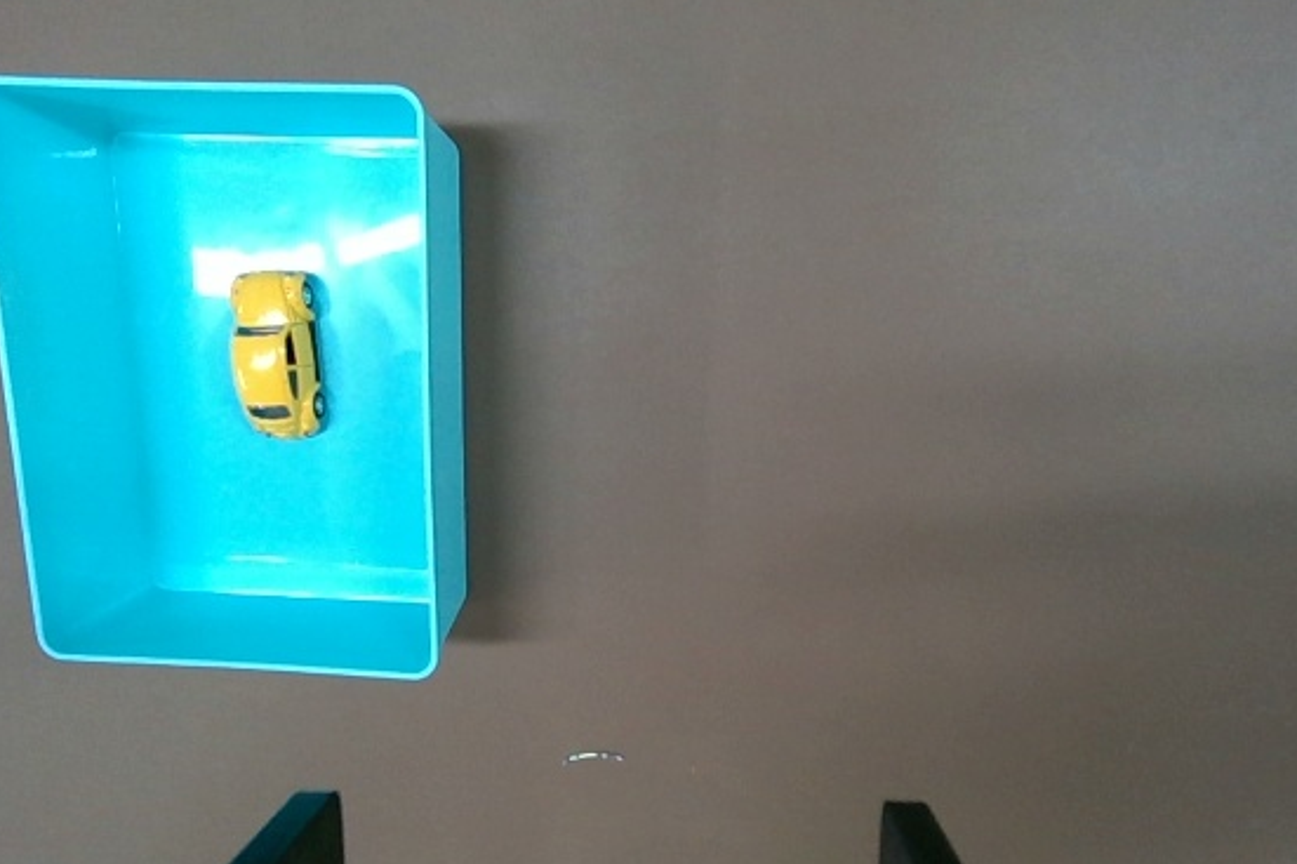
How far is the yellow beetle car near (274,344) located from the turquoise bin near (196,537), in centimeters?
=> 16.3 centimeters
